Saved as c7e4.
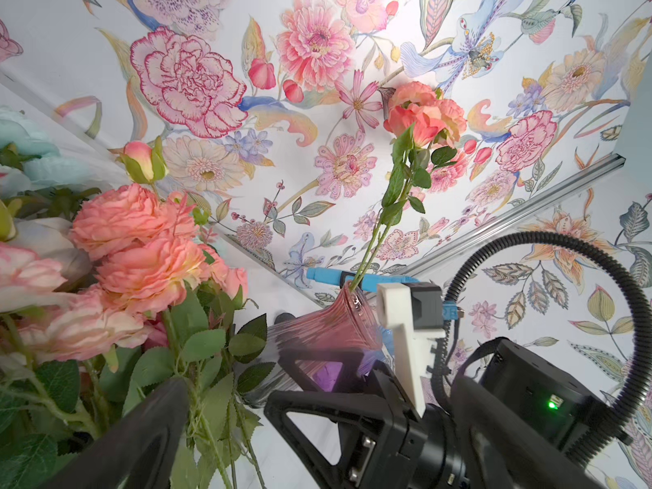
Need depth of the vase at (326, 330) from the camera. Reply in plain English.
In camera coordinates, the vase at (326, 330) has a depth of 377mm.
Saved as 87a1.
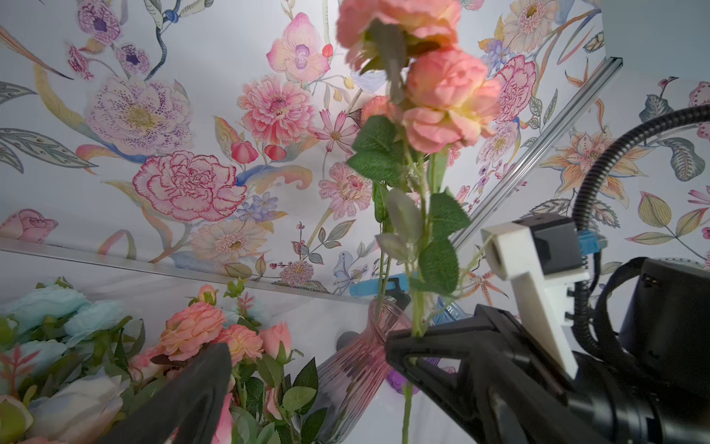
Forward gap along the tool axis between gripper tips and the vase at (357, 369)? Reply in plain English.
Counting only the direction the gripper points, the vase at (357, 369) is ahead of the jaw tips by 166mm.
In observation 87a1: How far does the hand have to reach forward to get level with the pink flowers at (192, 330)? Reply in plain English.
Only counting the approach direction, the pink flowers at (192, 330) are forward of the fingertip plane by 134mm.
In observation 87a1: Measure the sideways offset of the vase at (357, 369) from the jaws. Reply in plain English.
The left/right gap between the gripper fingers and the vase at (357, 369) measures 8mm right.
